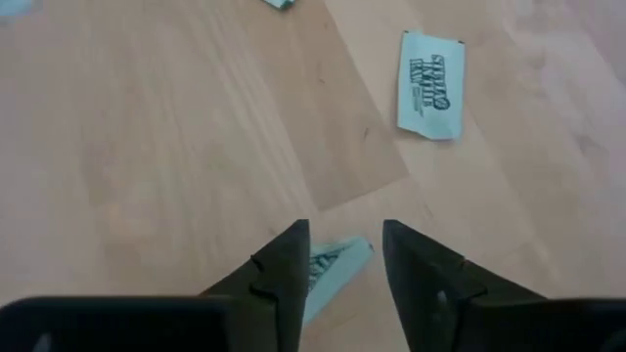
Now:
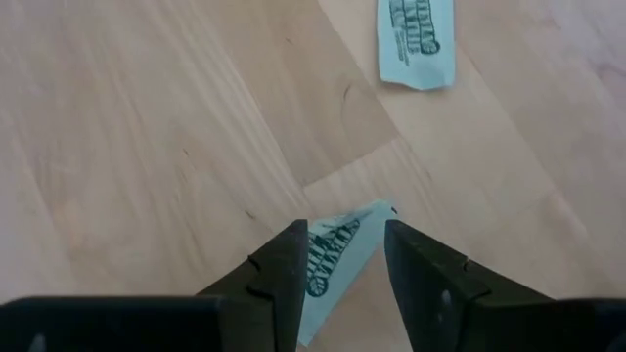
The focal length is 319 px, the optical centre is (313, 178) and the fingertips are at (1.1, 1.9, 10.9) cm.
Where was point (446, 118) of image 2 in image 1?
[450, 166]
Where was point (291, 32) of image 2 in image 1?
[324, 74]
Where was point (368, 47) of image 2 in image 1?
[388, 96]
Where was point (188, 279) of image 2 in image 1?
[207, 279]
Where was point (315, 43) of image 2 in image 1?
[343, 86]
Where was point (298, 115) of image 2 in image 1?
[323, 147]
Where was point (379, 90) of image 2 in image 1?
[395, 134]
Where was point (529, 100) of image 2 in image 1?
[520, 159]
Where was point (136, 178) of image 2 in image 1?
[173, 186]
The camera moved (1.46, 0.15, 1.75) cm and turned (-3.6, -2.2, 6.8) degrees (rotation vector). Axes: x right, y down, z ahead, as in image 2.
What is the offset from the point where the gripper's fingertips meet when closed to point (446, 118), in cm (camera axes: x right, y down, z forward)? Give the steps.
Match in image 1: (450, 166)
Lens distortion: small
Without the rotation = (450, 166) rotated by (3.6, 2.2, -6.8) degrees = (462, 128)
Disparity in x = 462 - 446 = 16 px
Pixels from centre = 462 - 313 = 149 px
Depth = (focal length * move right - pixels from centre * move ahead) / disparity = (319 * 1.46 - 149 * 1.75) / 16 = (465.74 - 260.75) / 16 = 204.99 / 16 = 12.8 cm
Right of the camera = (x - centre x) * depth / focal length = (446 - 313) * 12.8 / 319 = 5.3 cm
Down from the camera = (y - centre y) * depth / focal length = (118 - 178) * 12.8 / 319 = -2.4 cm
From the fingertips = (right, down, depth) - fingertips = (5.3, -2.4, 12.8) - (1.1, 1.9, 10.9) = (4.2, -4.3, 1.9) cm
Between the fingers? no
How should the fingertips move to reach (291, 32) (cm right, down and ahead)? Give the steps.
Match in image 1: (324, 74)
Lens distortion: small
Without the rotation = (324, 74) rotated by (3.6, 2.2, -6.8) degrees = (323, 50)
Disparity in x = 323 - 291 = 32 px
Pixels from centre = 323 - 313 = 10 px
Depth = (focal length * move right - pixels from centre * move ahead) / disparity = (319 * 1.46 - 10 * 1.75) / 32 = (465.74 - 17.5) / 32 = 448.24 / 32 = 14.0 cm
Right of the camera = (x - centre x) * depth / focal length = (291 - 313) * 14.0 / 319 = -1.0 cm
Down from the camera = (y - centre y) * depth / focal length = (32 - 178) * 14.0 / 319 = -6.4 cm
From the fingertips = (right, down, depth) - fingertips = (-1.0, -6.4, 14.0) - (1.1, 1.9, 10.9) = (-2.1, -8.3, 3.1) cm
Between the fingers? no
